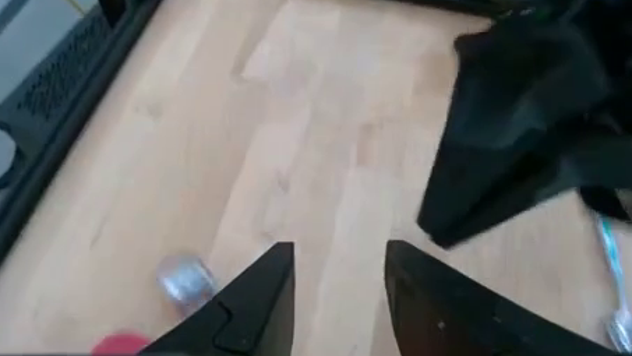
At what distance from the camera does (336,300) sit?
1.176 feet

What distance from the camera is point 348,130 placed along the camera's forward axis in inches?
17.31

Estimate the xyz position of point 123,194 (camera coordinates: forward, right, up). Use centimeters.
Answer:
(39.4, -17.2, -1.5)

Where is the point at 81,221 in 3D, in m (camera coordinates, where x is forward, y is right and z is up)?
(0.380, -0.203, -0.037)

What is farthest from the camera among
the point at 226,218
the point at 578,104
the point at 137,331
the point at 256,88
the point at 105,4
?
the point at 105,4

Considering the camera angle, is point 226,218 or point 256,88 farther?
point 256,88

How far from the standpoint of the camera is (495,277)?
0.374m

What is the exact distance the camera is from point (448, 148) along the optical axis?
0.178m

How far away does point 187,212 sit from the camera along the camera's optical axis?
389 mm

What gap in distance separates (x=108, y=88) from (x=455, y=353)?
0.463m

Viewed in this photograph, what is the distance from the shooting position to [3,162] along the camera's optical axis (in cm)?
131.5

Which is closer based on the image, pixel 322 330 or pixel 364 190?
pixel 322 330

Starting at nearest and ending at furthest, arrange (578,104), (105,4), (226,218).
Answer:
(578,104), (226,218), (105,4)

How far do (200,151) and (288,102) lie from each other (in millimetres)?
101

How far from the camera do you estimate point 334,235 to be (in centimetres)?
38.5

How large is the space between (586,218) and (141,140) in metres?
0.409

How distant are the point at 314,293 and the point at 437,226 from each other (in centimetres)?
20.5

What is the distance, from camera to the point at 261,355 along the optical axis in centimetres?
6.5

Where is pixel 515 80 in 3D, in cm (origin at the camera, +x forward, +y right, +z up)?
(16.2, 7.0, 3.5)

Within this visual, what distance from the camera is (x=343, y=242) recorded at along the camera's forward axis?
0.383 metres

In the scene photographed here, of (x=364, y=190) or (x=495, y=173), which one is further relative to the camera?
(x=364, y=190)

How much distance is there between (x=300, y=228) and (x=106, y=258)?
0.535 feet

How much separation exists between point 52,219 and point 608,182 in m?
0.397
